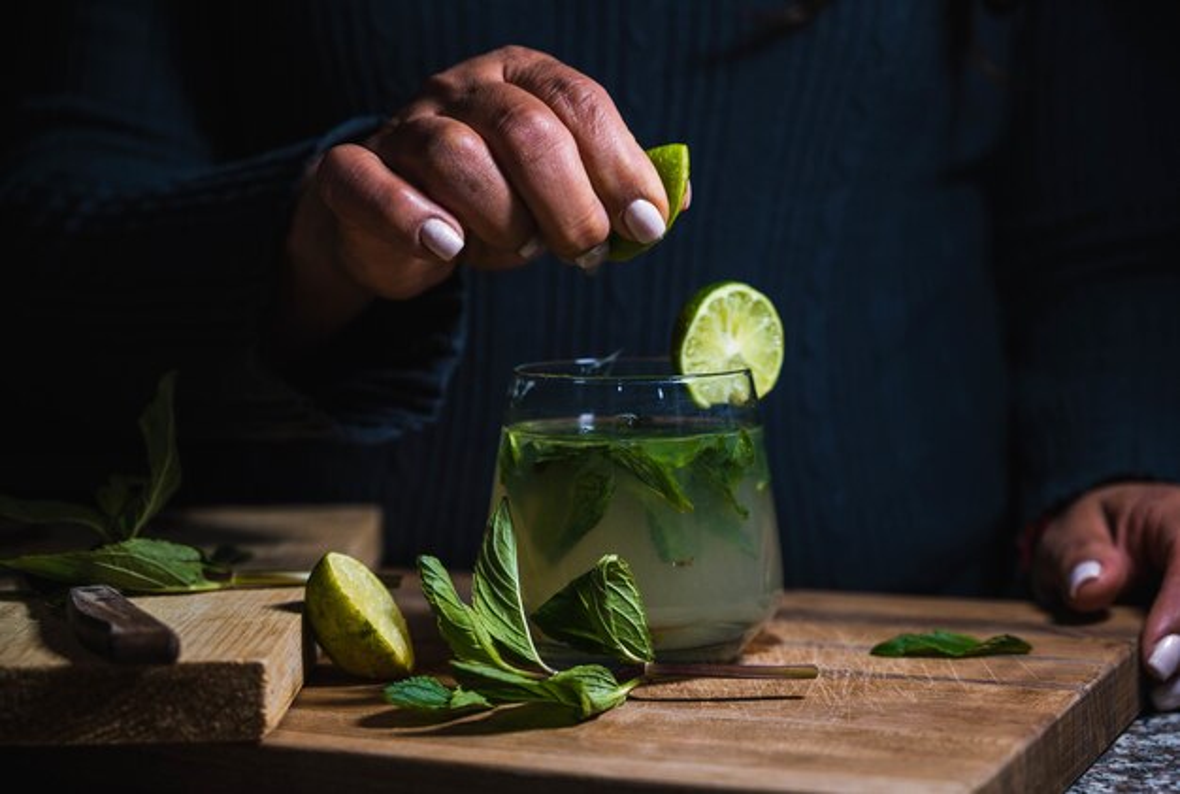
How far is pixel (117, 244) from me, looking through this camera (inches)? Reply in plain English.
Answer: Roughly 38.5 inches from the viewpoint.
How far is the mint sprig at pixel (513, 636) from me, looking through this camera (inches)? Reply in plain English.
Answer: The mint sprig at pixel (513, 636) sits about 28.8 inches away.
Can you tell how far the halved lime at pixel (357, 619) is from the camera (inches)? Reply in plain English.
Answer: About 29.2 inches.
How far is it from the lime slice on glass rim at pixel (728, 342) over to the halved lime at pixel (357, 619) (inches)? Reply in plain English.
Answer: ~6.2 inches
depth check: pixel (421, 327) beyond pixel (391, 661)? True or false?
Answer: True.
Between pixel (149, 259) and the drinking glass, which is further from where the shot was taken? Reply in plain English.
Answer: Pixel (149, 259) lies farther out.
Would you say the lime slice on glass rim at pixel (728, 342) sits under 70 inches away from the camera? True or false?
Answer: True.
